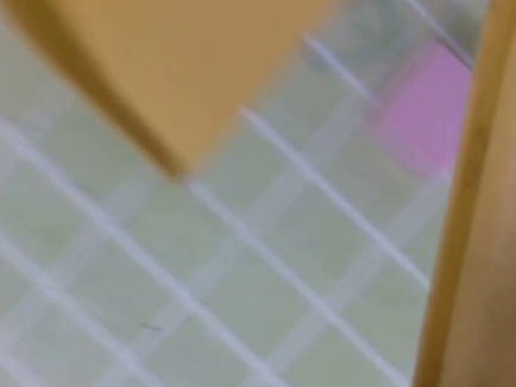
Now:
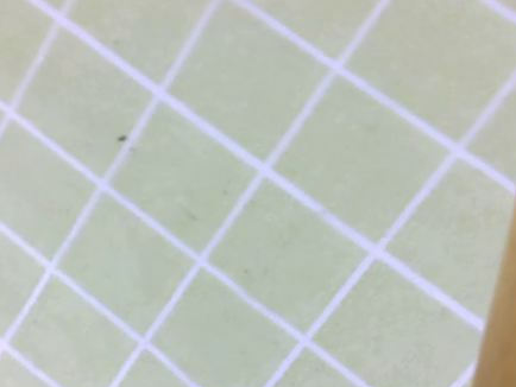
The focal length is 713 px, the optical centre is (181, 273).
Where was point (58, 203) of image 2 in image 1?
[88, 371]
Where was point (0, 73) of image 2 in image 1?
[53, 259]
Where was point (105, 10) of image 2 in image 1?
[155, 229]
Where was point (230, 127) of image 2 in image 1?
[242, 335]
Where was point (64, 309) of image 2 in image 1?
out of view
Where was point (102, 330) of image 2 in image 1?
out of view
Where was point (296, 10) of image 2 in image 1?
[305, 262]
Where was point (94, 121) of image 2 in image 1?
[131, 311]
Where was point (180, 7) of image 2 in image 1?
[216, 241]
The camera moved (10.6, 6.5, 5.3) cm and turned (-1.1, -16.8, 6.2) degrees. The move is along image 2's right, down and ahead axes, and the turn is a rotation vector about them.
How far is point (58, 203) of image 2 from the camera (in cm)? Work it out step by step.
Match in image 1: (88, 371)
Lens distortion: small
Corrected for the turn = (88, 371) rotated by (1.1, 16.8, -6.2) degrees = (309, 356)
Parallax in x = 309 - 58 = 251 px
Pixels from centre = 309 - 181 = 128 px
Depth = (focal length * move right - pixels from centre * move ahead) / parallax = (713 * 10.6 - 128 * 5.3) / 251 = (7557.8 - 678.4) / 251 = 6879.4 / 251 = 27.4 cm
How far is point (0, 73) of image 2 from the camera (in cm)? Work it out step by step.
Match in image 1: (53, 259)
Lens distortion: small
Corrected for the turn = (53, 259) rotated by (1.1, 16.8, -6.2) degrees = (262, 248)
Parallax in x = 262 - 0 = 262 px
Pixels from centre = 262 - 181 = 81 px
Depth = (focal length * move right - pixels from centre * move ahead) / parallax = (713 * 10.6 - 81 * 5.3) / 262 = (7557.8 - 429.3) / 262 = 7128.5 / 262 = 27.2 cm
